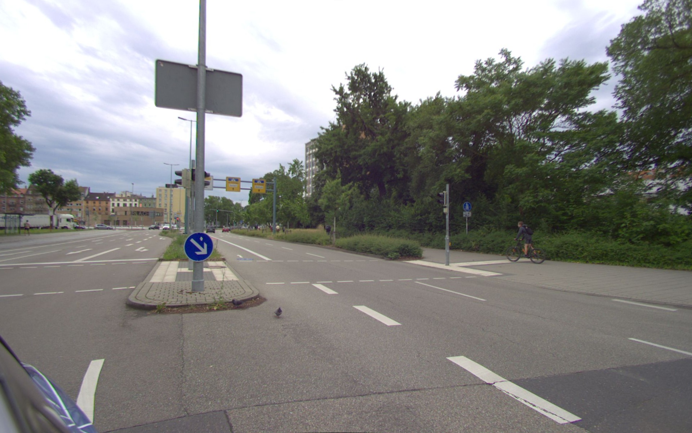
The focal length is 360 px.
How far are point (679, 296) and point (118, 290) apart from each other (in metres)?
13.8

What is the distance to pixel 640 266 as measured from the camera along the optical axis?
14.6 metres

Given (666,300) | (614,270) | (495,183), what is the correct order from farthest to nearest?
(495,183), (614,270), (666,300)

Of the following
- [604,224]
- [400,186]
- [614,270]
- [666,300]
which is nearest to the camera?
[666,300]

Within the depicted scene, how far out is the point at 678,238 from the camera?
14827mm

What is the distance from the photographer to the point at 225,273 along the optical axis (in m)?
11.1

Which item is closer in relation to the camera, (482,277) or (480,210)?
(482,277)

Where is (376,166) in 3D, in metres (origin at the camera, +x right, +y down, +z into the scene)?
(3.87, -5.09, 38.40)

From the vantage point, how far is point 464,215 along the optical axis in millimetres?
23221

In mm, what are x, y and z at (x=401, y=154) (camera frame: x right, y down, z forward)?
(5529, -5321, 32634)

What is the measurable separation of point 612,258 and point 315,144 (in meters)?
28.4

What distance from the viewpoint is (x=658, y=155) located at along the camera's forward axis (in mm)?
21000

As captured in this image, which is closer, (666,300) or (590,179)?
(666,300)

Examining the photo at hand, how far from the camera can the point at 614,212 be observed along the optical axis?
1692 cm

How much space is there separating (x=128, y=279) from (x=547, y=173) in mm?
19372

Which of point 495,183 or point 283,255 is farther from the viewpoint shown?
point 495,183

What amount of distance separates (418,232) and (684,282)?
17.3 m

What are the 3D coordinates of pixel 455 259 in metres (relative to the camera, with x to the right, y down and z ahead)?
(5.86, 2.18, 18.35)

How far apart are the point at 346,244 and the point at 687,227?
54.0 feet

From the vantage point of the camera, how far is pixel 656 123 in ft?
63.2

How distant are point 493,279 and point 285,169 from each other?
68483mm

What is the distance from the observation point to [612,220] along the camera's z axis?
53.7 feet

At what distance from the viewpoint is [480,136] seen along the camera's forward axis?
23817 mm
